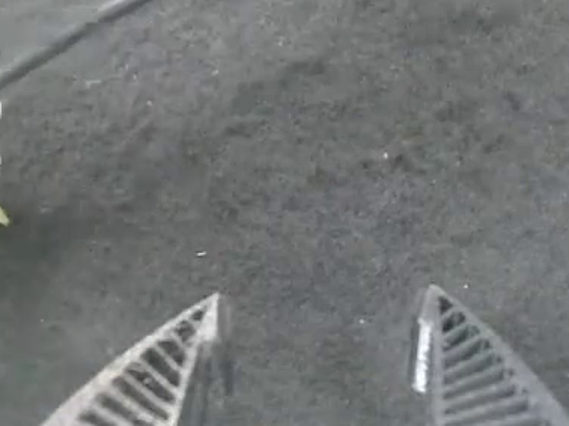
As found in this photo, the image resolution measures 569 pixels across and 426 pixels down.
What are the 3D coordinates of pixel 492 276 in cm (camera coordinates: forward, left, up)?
(16.3, -5.0, -1.5)

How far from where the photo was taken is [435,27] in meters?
0.179

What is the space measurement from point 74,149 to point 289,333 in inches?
2.74

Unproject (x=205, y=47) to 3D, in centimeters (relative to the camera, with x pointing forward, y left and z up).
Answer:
(17.7, 2.0, 4.3)

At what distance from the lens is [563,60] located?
178 millimetres

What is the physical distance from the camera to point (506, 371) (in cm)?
10.4

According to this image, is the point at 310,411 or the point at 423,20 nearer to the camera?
the point at 310,411

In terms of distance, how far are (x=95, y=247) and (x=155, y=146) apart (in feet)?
0.094

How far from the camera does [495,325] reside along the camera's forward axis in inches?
6.30

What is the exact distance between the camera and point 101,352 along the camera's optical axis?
0.158 meters

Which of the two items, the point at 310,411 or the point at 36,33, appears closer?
the point at 310,411

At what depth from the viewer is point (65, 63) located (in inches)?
6.91

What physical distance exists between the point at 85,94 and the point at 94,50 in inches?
0.48

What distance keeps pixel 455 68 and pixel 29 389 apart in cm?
13.0

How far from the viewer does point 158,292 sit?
0.161 m

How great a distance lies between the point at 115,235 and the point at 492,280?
9.1cm

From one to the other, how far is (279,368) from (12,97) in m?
0.094

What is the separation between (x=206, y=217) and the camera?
166 millimetres

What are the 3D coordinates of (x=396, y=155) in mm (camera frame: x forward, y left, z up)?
(170, -28, 14)

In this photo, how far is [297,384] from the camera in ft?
0.513

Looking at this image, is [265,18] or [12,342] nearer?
[12,342]
